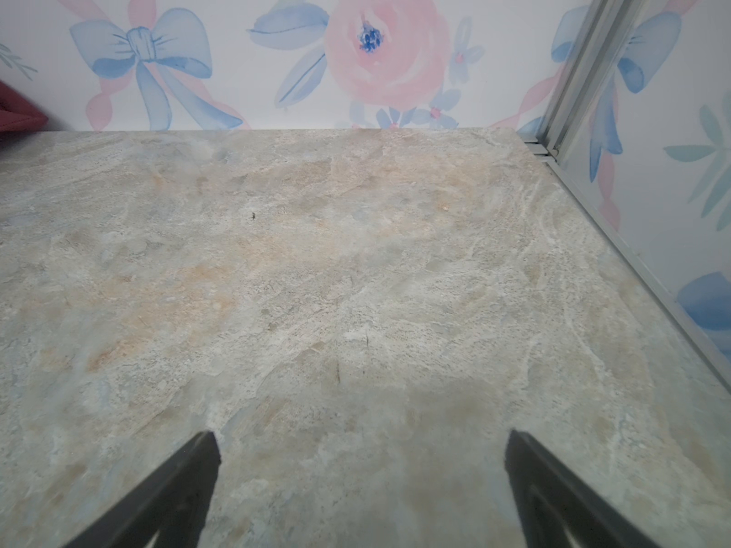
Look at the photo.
sensor-to-point at (56, 25) distance: 321 mm
sensor-to-point at (700, 476) distance: 158 mm
sensor-to-point at (445, 181) distance: 320 mm
sensor-to-point at (272, 148) distance: 351 mm
